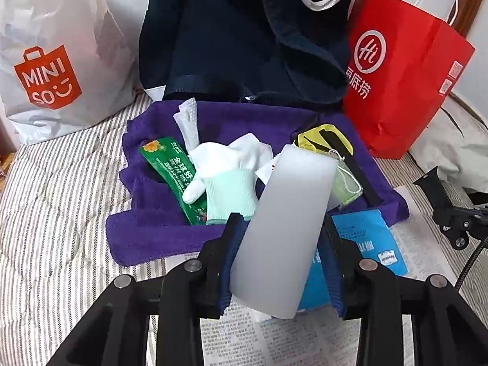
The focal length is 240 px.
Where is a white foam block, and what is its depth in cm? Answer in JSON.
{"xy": [278, 247], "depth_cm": 10.1}
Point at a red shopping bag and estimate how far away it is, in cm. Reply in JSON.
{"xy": [408, 58], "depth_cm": 31.0}
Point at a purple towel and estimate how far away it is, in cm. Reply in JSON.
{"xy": [153, 229], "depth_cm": 19.2}
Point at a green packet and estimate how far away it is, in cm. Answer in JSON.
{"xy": [164, 154], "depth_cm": 25.8}
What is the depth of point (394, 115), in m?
0.362
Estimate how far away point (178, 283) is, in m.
0.067
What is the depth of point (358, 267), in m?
0.076
